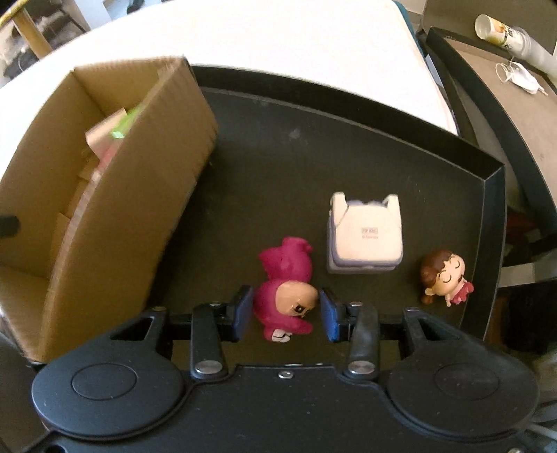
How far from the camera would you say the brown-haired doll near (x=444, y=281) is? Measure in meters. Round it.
0.14
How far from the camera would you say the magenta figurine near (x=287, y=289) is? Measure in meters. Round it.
0.13
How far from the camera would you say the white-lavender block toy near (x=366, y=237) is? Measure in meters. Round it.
0.14
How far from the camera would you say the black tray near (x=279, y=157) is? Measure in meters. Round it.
0.20
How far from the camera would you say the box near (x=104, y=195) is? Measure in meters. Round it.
0.11
